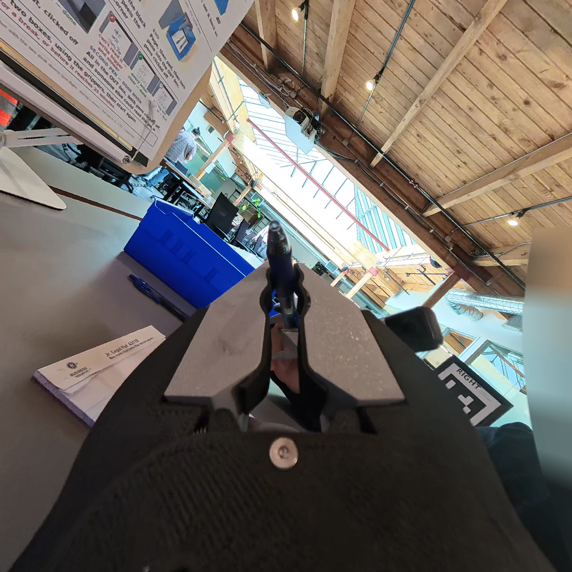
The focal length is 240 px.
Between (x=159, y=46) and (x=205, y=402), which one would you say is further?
(x=159, y=46)

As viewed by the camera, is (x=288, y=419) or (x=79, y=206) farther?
(x=79, y=206)

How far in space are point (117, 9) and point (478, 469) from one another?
0.453 metres

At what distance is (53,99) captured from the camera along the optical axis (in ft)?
0.830

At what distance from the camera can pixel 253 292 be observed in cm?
10.4

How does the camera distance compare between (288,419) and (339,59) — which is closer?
(288,419)

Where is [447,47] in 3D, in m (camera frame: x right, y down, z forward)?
(1.517, -2.250, 2.261)

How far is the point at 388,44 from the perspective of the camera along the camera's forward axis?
262.1 cm

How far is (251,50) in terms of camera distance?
408.9 cm

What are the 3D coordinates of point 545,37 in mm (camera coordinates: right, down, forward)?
(1937, -1855, 1795)

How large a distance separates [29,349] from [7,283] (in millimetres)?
72

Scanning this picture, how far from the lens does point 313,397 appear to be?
0.073m

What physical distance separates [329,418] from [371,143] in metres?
4.221

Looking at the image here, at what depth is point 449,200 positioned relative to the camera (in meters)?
3.516

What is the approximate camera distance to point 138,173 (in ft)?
1.278

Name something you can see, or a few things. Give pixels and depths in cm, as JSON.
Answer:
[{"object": "blue bin", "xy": [182, 260], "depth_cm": 39.9}, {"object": "blue pen", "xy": [278, 256], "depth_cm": 9.9}]

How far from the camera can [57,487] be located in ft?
0.403

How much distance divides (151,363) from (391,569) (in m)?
0.071
